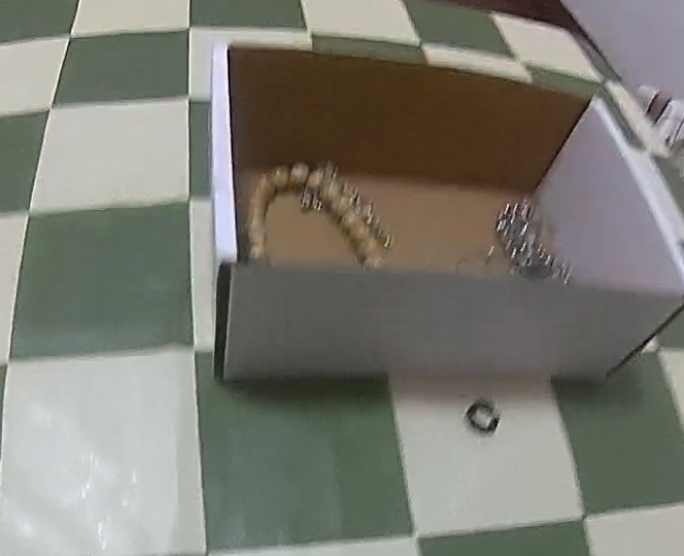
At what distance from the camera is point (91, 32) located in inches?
14.42

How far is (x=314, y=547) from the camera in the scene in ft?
0.67

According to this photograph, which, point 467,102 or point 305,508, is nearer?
point 305,508

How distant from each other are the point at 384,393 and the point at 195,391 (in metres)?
0.07

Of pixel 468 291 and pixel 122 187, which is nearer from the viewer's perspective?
pixel 468 291

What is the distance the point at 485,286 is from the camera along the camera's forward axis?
20.6 centimetres

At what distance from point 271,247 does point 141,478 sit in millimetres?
116

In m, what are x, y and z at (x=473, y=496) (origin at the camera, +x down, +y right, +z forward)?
(0.082, 0.051, 0.228)

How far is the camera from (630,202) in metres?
0.26

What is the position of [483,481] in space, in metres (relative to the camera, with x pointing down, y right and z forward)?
(0.077, 0.056, 0.233)

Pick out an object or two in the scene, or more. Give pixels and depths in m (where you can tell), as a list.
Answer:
- open cardboard box (426, 341): 0.232 m
- beaded bracelet (318, 212)

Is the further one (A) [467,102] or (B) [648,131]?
(B) [648,131]

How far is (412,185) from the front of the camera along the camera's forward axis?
321mm

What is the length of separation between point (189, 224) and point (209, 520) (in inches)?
5.30

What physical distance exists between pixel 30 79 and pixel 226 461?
10.25 inches

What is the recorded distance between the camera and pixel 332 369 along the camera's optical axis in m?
0.24

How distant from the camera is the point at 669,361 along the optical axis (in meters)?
0.30

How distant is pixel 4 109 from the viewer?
1.020ft
